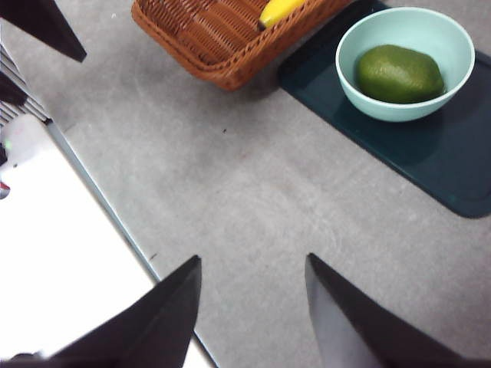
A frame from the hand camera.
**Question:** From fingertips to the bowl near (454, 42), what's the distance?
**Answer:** It's 32.1 cm.

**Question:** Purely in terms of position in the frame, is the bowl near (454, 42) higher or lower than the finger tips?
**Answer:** In the frame, the bowl near (454, 42) appears higher than the finger tips.

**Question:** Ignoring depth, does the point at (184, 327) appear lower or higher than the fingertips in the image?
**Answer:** The point at (184, 327) is lower in the image.

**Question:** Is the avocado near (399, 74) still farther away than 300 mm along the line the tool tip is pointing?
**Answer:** no

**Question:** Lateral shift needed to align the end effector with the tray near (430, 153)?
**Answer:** I'd say 17.1 cm to the right.

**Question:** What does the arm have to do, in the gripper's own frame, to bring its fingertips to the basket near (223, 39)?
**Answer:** You'd move 3.6 cm to the left, 8.3 cm up and 38.2 cm forward.

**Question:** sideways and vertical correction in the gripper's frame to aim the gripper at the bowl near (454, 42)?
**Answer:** The sideways and vertical offset from the gripper's axis to the bowl near (454, 42) is 19.0 cm to the right and 7.7 cm up.

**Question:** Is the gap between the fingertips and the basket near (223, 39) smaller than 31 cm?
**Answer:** no

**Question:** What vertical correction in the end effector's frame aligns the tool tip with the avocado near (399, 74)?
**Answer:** Shift 4.9 cm up.

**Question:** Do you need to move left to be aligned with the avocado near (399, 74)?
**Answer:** no

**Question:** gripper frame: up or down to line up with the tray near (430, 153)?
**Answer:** In the tool frame, the vertical direction toward the tray near (430, 153) is down.

